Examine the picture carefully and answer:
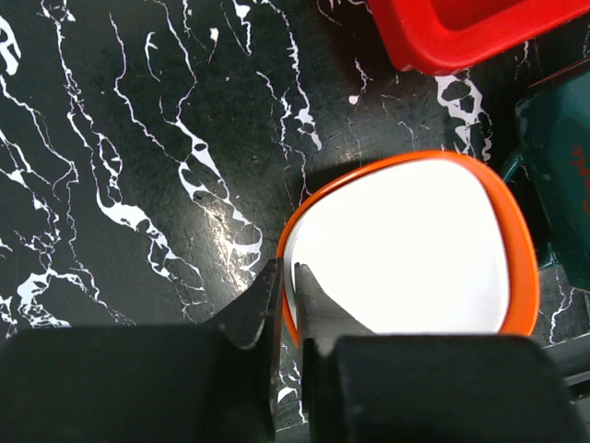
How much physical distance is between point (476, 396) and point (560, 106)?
0.609 feet

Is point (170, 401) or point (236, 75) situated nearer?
point (170, 401)

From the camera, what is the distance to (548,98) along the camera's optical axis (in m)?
0.170

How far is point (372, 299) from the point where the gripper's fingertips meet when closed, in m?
0.044

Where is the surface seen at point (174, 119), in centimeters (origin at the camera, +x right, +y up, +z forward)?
(-7.4, 6.4, 21.7)

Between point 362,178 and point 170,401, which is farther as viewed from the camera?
point 362,178

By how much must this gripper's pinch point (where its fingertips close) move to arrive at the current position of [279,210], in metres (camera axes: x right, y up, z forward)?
(-0.008, 0.028, 0.076)

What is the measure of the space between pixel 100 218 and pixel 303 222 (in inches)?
5.86

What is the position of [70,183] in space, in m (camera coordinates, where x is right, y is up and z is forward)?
(-0.140, 0.026, 0.222)

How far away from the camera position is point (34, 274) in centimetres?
23.0

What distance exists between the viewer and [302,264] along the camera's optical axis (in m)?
0.152

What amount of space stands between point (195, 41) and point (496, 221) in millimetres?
190

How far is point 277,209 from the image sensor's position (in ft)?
0.739

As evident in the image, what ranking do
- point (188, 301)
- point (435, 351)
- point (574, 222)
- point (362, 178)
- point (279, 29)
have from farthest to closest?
1. point (188, 301)
2. point (279, 29)
3. point (574, 222)
4. point (362, 178)
5. point (435, 351)

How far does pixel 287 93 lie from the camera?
0.215 meters

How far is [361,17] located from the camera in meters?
0.209

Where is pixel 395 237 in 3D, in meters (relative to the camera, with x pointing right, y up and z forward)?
(0.045, -0.006, 0.161)

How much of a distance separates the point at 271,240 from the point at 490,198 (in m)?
0.126

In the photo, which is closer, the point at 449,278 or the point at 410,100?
the point at 449,278

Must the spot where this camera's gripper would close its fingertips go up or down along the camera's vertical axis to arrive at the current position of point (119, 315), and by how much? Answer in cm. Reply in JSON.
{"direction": "down", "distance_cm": 4.0}

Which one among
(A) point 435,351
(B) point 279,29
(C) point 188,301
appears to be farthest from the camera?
(C) point 188,301

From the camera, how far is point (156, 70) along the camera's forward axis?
21.2cm

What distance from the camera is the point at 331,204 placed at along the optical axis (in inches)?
5.86

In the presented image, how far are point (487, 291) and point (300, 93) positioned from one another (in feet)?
0.486

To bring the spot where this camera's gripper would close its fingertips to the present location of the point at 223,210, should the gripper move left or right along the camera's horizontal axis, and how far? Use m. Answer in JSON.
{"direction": "left", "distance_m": 0.044}

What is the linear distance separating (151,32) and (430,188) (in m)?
0.181

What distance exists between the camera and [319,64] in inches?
8.36
